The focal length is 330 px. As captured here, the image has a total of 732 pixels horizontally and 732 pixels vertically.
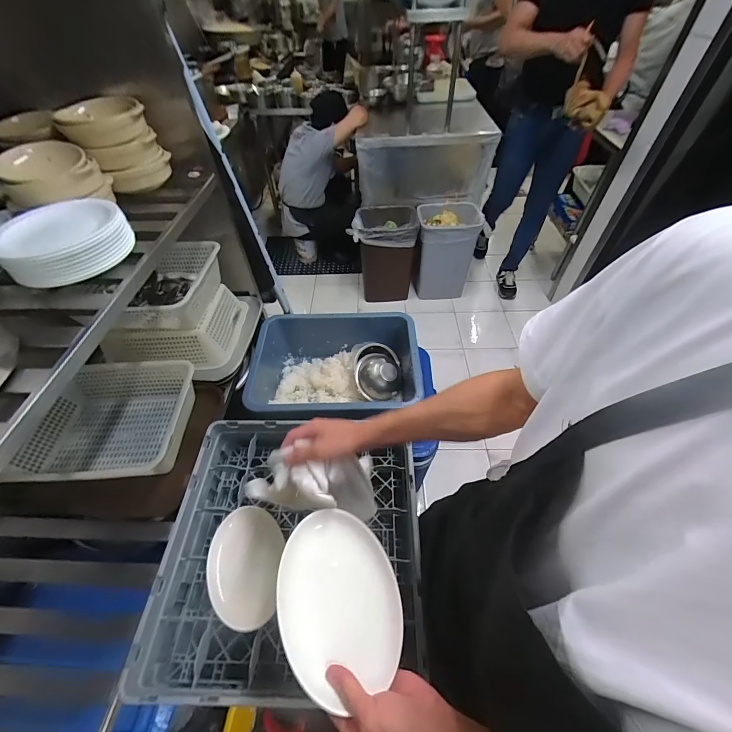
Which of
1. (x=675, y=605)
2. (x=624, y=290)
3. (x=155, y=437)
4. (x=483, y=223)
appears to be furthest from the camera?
(x=483, y=223)

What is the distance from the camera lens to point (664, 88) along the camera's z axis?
1349mm

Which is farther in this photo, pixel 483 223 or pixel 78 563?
pixel 483 223

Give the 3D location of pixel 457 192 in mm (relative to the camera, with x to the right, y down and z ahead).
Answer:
(542, -1030, 1942)

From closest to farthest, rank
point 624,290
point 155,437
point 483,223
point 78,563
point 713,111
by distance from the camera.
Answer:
1. point 624,290
2. point 78,563
3. point 155,437
4. point 713,111
5. point 483,223

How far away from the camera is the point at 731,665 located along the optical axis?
0.455 feet

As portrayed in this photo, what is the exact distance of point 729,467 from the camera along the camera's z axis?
6.06 inches

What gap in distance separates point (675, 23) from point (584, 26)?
3.809ft

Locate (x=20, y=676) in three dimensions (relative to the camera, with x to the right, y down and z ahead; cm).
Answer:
(-62.4, 56.2, 59.2)

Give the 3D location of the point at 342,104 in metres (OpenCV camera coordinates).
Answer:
(-0.141, -1.599, 2.003)

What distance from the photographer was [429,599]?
1.676ft

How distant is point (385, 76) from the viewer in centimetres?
200.0

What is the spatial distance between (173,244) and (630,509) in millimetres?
1180

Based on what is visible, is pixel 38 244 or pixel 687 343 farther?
pixel 38 244

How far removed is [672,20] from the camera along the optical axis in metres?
1.671

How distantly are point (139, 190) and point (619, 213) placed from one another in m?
2.138

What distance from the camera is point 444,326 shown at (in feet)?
6.744

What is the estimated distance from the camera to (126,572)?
681 mm

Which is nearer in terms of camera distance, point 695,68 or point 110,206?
point 110,206

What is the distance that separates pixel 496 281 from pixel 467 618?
225.6 centimetres

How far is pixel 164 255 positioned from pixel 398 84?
5.984 feet

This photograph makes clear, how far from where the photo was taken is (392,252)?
1944 mm

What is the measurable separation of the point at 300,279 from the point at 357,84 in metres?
1.375
